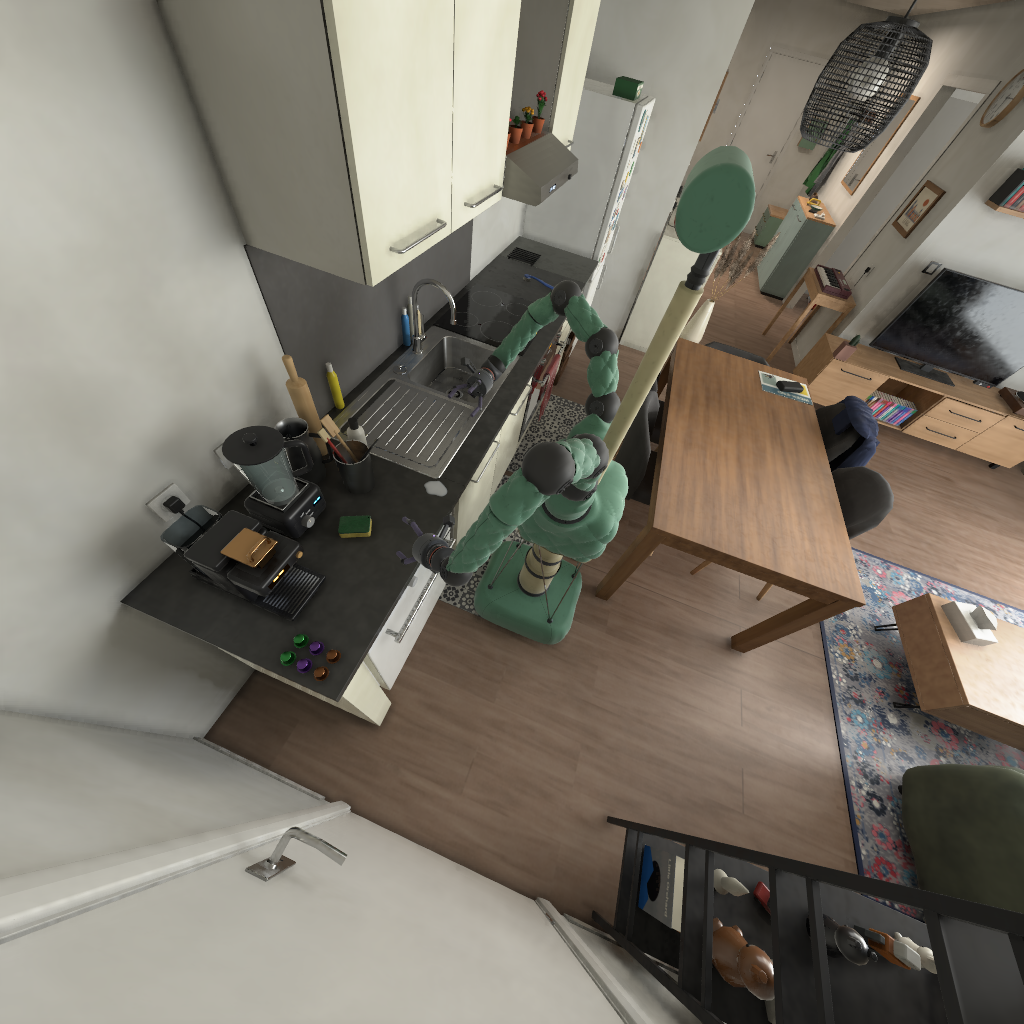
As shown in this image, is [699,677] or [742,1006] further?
[699,677]

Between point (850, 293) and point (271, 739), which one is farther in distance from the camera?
point (850, 293)

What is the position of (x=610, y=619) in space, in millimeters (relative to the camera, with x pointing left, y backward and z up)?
(-561, -2125, -612)

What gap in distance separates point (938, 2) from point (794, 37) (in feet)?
7.35

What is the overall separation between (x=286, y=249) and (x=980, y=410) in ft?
17.06

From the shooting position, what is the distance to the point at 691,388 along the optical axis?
2.24 m

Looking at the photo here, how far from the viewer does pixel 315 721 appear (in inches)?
64.67

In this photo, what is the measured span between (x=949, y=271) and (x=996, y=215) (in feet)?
1.29

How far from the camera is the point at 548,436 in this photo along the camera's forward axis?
2.92 metres

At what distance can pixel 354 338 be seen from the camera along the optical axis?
1.51m

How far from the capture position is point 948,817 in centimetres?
154.5

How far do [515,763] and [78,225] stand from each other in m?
2.08

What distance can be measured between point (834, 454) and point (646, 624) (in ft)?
4.63

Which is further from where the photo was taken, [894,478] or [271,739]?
[894,478]

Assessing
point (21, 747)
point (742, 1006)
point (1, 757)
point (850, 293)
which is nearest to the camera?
point (1, 757)

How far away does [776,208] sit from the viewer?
642.9cm

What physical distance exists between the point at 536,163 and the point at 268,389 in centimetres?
135.8

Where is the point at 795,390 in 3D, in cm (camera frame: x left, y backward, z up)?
(-178.6, -235.2, 76.5)

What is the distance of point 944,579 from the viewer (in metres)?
2.69

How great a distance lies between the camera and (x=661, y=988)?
41.92 inches

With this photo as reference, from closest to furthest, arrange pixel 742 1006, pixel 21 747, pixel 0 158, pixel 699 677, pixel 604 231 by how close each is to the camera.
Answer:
pixel 0 158 → pixel 21 747 → pixel 742 1006 → pixel 699 677 → pixel 604 231

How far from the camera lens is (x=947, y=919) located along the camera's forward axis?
20.68 inches

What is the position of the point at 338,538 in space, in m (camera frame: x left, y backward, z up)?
(0.563, -1.212, -0.086)
